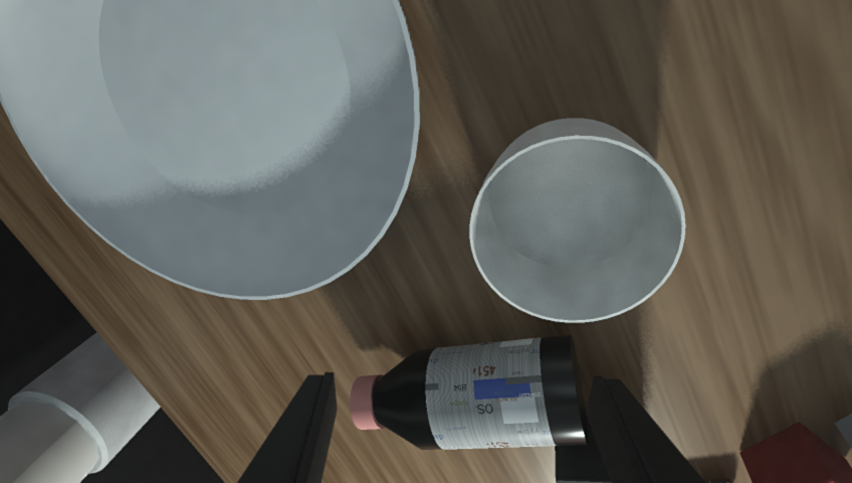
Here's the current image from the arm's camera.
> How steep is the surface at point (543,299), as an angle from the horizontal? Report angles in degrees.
roughly 87°
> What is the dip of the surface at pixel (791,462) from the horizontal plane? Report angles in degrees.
roughly 90°
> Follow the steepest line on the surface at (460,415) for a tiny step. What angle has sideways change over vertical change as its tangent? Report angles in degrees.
roughly 68°
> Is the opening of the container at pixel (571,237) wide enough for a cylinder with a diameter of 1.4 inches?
yes
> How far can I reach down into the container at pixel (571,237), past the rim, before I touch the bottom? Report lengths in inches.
roughly 1.6 inches
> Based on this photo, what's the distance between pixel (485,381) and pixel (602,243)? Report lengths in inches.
roughly 3.5 inches
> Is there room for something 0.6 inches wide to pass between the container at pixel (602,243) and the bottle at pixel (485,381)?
yes
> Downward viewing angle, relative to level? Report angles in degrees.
roughly 61°
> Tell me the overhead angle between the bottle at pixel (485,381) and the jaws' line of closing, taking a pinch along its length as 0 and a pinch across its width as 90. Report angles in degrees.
roughly 17°
